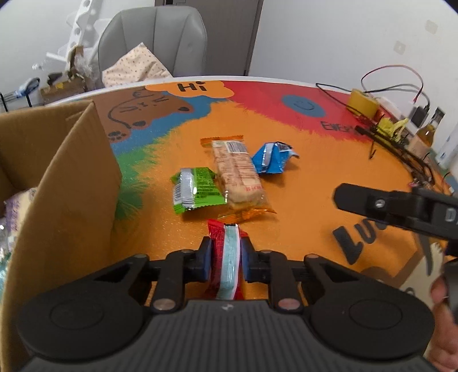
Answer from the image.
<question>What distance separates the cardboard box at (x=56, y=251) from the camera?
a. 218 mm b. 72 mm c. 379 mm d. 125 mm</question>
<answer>b. 72 mm</answer>
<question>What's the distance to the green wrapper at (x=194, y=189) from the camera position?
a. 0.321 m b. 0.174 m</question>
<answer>b. 0.174 m</answer>
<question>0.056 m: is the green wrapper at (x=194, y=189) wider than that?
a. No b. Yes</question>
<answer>a. No</answer>
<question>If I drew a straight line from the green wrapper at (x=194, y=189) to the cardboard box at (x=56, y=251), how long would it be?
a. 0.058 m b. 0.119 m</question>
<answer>b. 0.119 m</answer>
